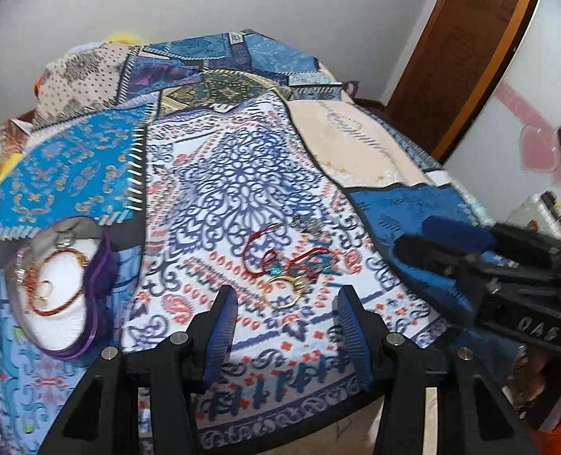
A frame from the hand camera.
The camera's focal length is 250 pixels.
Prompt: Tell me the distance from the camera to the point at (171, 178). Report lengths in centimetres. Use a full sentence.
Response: The distance from the camera to the point at (171, 178) is 20.1 cm.

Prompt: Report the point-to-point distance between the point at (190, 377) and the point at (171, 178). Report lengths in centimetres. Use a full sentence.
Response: The distance separating the point at (190, 377) and the point at (171, 178) is roughly 17.9 cm.

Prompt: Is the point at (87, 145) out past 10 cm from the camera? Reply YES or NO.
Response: YES

